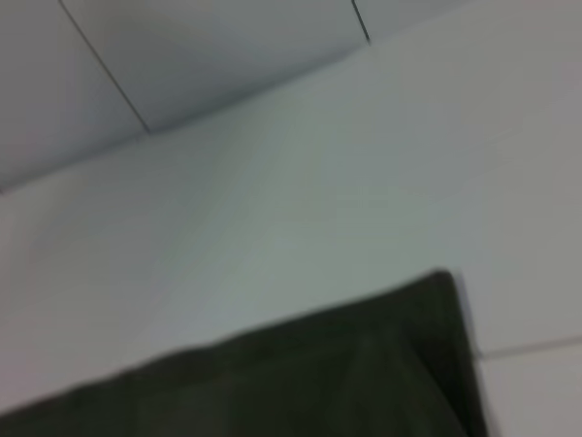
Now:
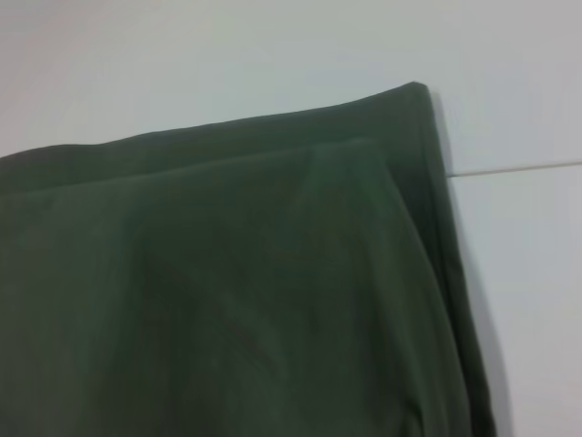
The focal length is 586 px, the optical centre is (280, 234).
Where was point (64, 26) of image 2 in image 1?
[182, 245]
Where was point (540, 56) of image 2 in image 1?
[550, 239]
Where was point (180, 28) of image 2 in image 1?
[266, 238]
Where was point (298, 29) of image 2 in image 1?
[354, 230]
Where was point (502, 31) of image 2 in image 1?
[518, 217]
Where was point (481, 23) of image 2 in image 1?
[500, 211]
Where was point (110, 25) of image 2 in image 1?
[215, 240]
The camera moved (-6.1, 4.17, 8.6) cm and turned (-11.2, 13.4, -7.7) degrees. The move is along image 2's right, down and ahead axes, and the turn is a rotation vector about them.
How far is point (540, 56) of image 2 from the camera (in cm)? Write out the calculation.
Same point in image 1: (550, 239)
Lens distortion: small
Without the rotation = (550, 239) rotated by (11.2, -13.4, 7.7) degrees = (404, 152)
Shift in x = 404 - 540 = -136 px
Pixels from centre = 404 - 280 = 124 px
Depth = (focal length · move right - pixels from centre · move ahead) / shift = (586 · (-6.1) - 124 · 8.6) / (-136) = (-3574.6 - 1066.4) / (-136) = -4641 / (-136) = 34.1 cm
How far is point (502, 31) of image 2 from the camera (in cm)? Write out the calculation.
Same point in image 1: (518, 217)
Lens distortion: small
Without the rotation = (518, 217) rotated by (11.2, -13.4, 7.7) degrees = (380, 127)
Shift in x = 380 - 502 = -122 px
Pixels from centre = 380 - 280 = 100 px
Depth = (focal length · move right - pixels from centre · move ahead) / shift = (586 · (-6.1) - 100 · 8.6) / (-122) = (-3574.6 - 860) / (-122) = -4434.6 / (-122) = 36.3 cm
